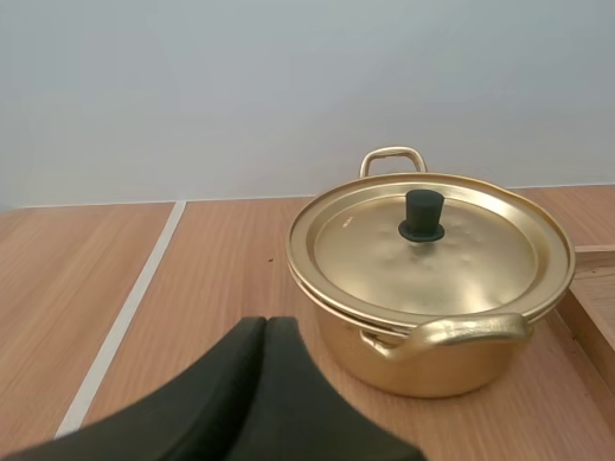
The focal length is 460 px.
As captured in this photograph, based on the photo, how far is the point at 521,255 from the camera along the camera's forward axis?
0.857 ft

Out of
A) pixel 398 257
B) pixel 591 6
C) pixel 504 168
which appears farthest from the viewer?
pixel 504 168

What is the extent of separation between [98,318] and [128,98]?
0.218 meters

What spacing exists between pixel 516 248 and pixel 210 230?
28.2 cm

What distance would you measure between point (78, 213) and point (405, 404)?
39.3 centimetres

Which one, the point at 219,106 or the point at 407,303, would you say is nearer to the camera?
the point at 407,303

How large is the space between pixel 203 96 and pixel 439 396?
33.8cm

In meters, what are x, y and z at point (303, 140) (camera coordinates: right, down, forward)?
(-0.003, -0.091, 0.465)

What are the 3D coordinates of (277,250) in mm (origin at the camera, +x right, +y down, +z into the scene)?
(-26, 18, 412)

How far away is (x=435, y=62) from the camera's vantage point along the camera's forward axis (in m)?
0.423

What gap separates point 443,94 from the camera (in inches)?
17.26

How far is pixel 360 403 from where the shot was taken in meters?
0.268

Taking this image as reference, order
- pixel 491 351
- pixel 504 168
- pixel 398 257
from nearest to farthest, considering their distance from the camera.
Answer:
pixel 491 351, pixel 398 257, pixel 504 168

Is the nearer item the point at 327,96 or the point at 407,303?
the point at 407,303

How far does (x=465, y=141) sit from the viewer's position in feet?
1.519

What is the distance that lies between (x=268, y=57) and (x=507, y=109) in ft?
0.780

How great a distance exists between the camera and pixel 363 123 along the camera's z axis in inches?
17.95

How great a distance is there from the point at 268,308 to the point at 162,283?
9.6cm

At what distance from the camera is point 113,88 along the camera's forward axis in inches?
17.34

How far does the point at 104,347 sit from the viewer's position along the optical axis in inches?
12.51

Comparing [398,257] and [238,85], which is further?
[238,85]

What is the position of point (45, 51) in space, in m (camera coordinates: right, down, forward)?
(-0.242, -0.165, 0.423)

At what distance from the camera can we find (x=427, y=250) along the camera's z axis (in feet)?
0.867
